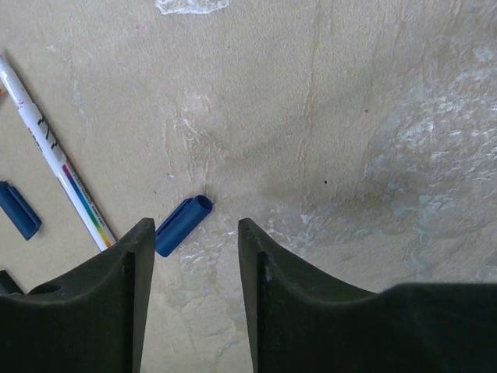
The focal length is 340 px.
Hit the black cap near [5, 281] from its right side, as seen in the image: would it move toward the picture's middle?
no
Suppose a haze effect is added that grows stronger toward the bottom of the picture; which of the black cap near [5, 281] or the long pen near [54, 158] looks hazier?
the black cap
